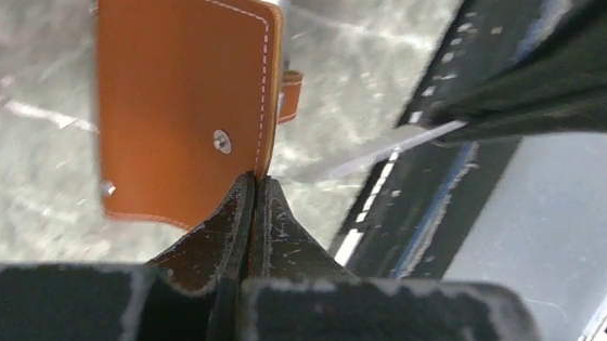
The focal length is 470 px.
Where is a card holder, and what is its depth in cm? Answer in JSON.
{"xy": [196, 91], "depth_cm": 15.6}
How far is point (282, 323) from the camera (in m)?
0.031
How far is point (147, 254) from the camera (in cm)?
22.6
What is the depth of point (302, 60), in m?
0.227
